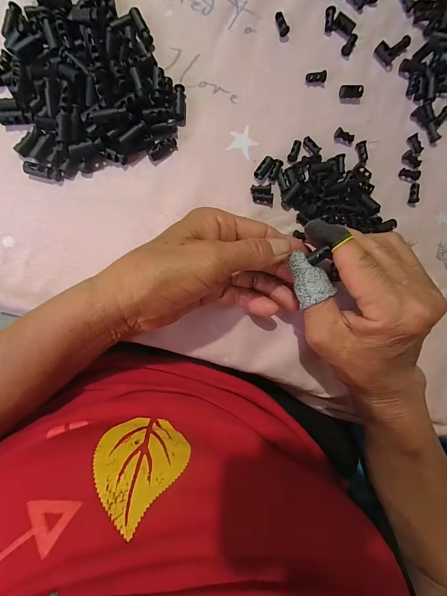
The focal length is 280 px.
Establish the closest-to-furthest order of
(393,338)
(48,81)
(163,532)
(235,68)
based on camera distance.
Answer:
(163,532) < (393,338) < (48,81) < (235,68)

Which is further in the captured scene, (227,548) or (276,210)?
(276,210)

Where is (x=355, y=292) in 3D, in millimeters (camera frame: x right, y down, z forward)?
(84, -3, 178)

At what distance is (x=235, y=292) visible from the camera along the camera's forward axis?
0.735 feet

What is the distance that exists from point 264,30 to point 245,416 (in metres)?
0.324

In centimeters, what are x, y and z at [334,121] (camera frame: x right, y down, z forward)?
(9.6, -15.3, 24.5)

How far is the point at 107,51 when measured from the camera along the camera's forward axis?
20.8cm

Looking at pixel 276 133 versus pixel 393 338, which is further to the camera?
pixel 276 133

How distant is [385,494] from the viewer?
243mm

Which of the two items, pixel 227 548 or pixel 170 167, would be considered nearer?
pixel 227 548

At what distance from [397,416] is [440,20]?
339 millimetres

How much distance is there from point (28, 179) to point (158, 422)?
0.675 ft

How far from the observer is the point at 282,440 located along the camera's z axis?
0.241 meters

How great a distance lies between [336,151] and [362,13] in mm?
124

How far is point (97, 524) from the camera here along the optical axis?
0.124 meters

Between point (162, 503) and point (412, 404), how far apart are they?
19.1cm

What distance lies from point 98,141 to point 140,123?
0.034 meters

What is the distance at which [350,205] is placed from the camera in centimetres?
24.1

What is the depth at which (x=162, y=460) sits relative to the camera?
0.504 ft

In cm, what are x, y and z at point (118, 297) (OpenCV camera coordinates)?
(-5.9, 0.0, 15.9)

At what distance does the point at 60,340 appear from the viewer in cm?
17.1

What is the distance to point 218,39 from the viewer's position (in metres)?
0.232

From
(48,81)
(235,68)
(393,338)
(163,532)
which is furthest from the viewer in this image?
(235,68)
